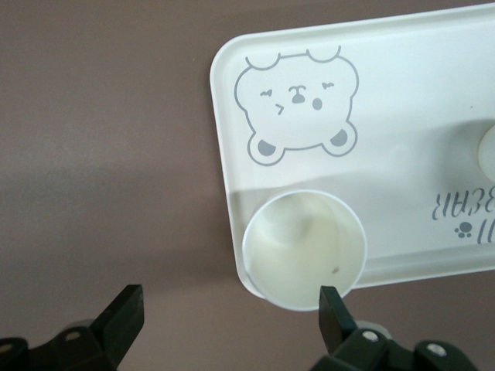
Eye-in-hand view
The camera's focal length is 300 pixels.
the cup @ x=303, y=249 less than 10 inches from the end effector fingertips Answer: Yes.
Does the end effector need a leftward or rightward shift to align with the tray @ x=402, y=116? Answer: Right.
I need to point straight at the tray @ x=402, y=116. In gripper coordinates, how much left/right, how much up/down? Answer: Right: 14.0 centimeters / up: 11.6 centimeters.
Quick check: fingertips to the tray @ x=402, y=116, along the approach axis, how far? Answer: 9.9 centimeters.
